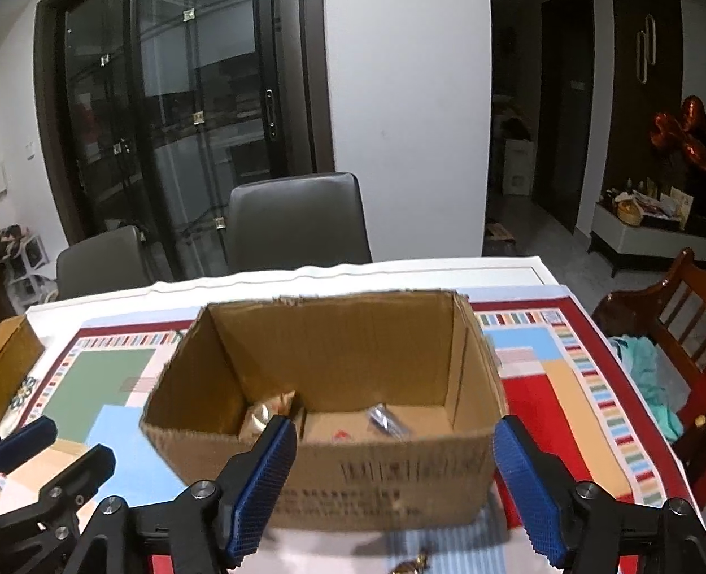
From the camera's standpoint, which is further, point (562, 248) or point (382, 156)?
point (562, 248)

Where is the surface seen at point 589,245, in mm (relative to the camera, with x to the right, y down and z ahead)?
(1708, -352, 2119)

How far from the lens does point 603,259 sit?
203.6cm

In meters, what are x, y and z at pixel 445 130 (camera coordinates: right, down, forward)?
(0.329, -0.597, 1.183)

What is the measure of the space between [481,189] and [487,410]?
1.264 metres

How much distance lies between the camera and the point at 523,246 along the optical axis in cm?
226.0

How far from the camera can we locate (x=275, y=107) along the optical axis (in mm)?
1250

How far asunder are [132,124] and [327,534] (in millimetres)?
1800

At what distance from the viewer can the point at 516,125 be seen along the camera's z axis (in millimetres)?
2985

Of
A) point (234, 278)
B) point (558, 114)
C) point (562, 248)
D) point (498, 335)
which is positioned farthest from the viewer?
point (558, 114)

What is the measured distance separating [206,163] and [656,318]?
5.585 feet

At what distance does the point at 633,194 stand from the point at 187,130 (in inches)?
100.49

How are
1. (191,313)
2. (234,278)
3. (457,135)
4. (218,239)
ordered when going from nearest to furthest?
(191,313)
(234,278)
(457,135)
(218,239)

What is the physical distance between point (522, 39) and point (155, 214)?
3.574m

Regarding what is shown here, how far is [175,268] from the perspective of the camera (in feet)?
5.481

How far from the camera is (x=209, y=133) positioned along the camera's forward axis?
4.367ft

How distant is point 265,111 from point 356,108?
15.03 inches

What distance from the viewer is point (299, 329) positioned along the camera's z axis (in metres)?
0.310

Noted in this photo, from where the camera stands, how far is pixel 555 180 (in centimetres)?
267.3

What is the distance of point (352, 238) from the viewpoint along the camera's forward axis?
888 millimetres

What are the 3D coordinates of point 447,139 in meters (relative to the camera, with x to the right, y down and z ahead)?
(0.338, -0.567, 1.203)

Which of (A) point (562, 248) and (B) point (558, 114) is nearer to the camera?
(A) point (562, 248)

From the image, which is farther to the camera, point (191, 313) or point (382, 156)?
point (382, 156)
